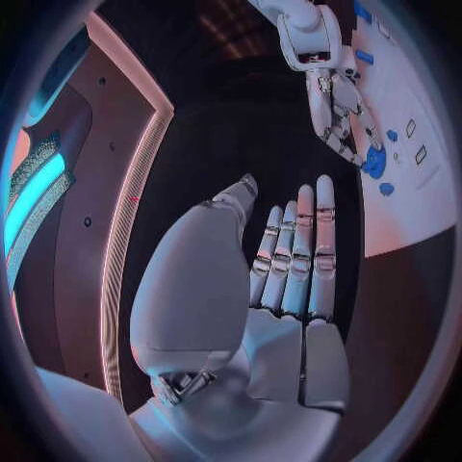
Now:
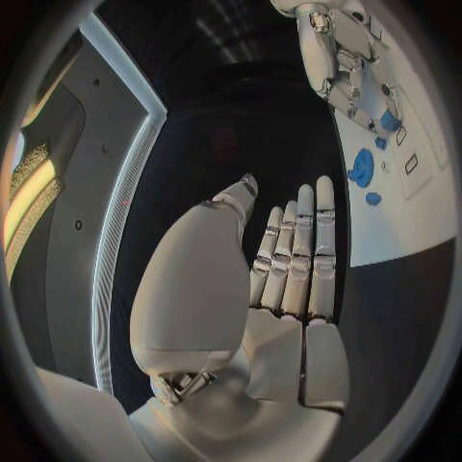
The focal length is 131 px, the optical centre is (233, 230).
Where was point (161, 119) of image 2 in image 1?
[168, 116]
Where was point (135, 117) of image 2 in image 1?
[142, 115]
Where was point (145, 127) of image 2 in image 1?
[153, 124]
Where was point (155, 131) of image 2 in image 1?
[162, 127]
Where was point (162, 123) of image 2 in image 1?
[169, 120]
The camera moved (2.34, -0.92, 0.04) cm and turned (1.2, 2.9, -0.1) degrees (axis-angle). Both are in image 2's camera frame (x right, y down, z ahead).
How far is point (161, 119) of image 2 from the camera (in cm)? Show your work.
Same point in image 1: (168, 116)
Lens distortion: too large to triangulate
Estimated depth ≈ 152.6 cm
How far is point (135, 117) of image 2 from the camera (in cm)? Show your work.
Same point in image 1: (142, 115)
Lens distortion: too large to triangulate
Estimated depth ≈ 116.8 cm
